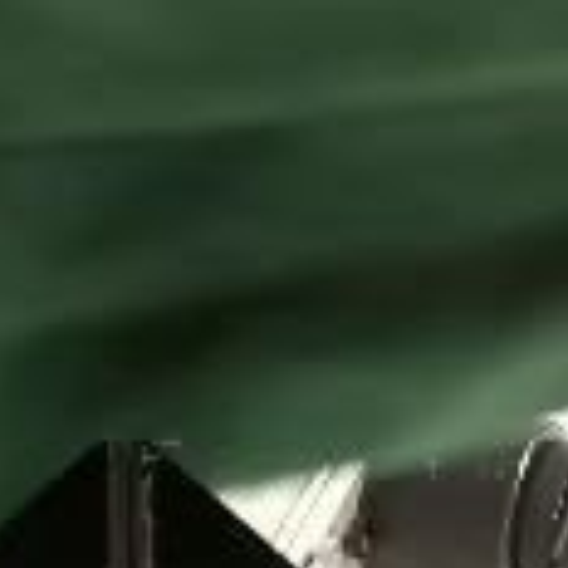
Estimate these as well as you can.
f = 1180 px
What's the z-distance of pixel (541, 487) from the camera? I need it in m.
It's about 0.538 m away.
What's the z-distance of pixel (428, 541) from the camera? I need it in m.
It's about 0.546 m away.
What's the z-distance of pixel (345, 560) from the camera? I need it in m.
It's about 0.550 m away.
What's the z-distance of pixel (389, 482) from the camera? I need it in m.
It's about 0.561 m away.
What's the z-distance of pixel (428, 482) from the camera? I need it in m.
It's about 0.553 m away.
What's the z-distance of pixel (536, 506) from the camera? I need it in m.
It's about 0.536 m away.
